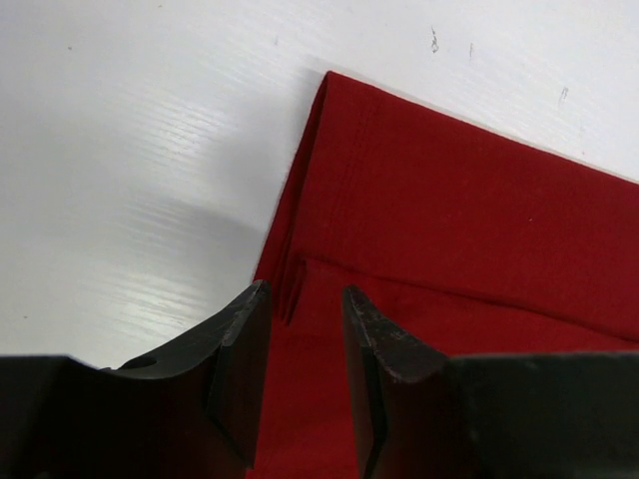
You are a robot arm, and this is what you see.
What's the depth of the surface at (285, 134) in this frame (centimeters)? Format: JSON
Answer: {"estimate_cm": 18.0}
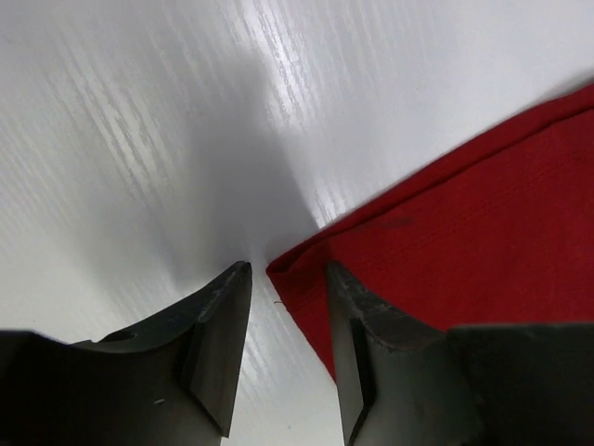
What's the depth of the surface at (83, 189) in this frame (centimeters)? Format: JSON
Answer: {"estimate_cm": 12.8}
